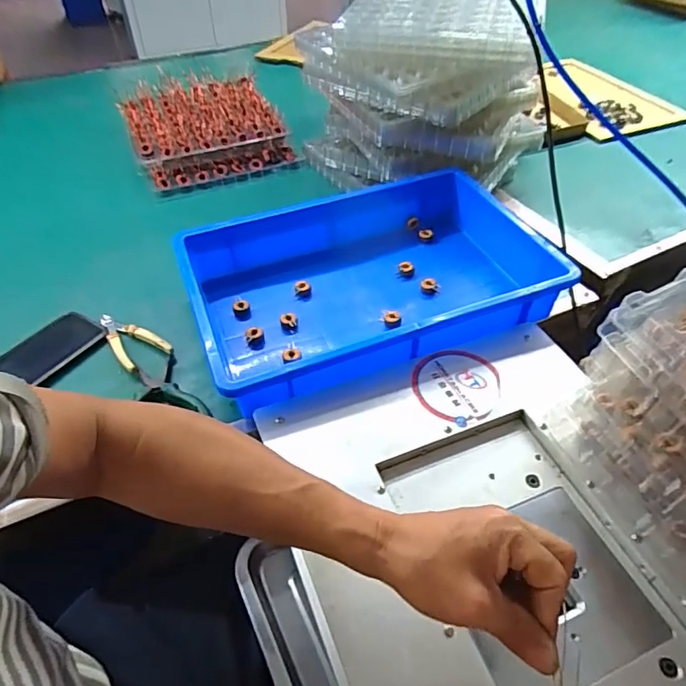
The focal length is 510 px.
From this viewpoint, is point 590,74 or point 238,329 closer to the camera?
point 238,329

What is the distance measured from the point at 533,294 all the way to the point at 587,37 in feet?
3.771

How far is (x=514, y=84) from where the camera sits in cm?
80.9

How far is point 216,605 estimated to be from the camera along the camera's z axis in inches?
20.97

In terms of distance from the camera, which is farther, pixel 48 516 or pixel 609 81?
pixel 609 81

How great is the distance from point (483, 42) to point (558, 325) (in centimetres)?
39.5

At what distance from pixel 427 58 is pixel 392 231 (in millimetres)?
243

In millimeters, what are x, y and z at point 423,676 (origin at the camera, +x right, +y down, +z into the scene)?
(58, 241, 368)

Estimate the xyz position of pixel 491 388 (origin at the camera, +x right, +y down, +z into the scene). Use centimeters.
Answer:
(15.8, 4.8, 54.2)

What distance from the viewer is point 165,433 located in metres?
0.372

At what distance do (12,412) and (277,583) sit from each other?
1.169ft

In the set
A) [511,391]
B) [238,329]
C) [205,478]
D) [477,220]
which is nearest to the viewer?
[205,478]

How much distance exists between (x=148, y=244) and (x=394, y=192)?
1.245ft

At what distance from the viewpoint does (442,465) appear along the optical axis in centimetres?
49.4

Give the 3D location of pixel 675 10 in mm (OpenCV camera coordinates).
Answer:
(994, -994, 1523)

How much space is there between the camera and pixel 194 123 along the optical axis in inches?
36.92

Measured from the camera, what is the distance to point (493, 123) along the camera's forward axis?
0.848 metres

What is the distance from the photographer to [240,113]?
971 millimetres

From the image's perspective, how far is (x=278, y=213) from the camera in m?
0.693

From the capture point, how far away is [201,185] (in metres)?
0.887

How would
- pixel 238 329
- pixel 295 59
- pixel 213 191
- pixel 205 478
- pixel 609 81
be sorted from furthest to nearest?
pixel 295 59 > pixel 609 81 > pixel 213 191 > pixel 238 329 > pixel 205 478

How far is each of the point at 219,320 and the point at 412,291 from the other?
266mm

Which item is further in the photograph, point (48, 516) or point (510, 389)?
point (48, 516)
